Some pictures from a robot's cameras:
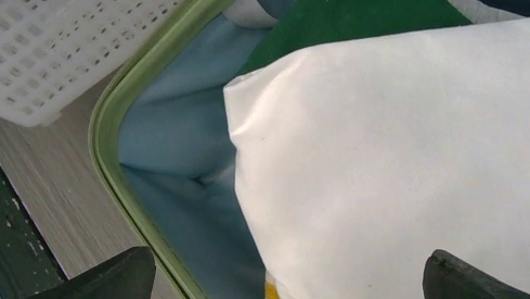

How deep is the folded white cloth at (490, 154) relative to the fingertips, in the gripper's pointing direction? Looks like 82 millimeters.
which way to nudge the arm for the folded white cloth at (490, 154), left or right Pretty sure it's right.
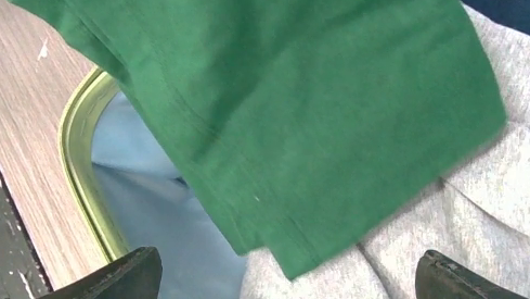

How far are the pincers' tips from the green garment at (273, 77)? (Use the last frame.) The green garment at (273, 77) is 96 millimeters away.
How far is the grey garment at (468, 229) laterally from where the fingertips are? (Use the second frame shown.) Estimate: 102 millimeters right.
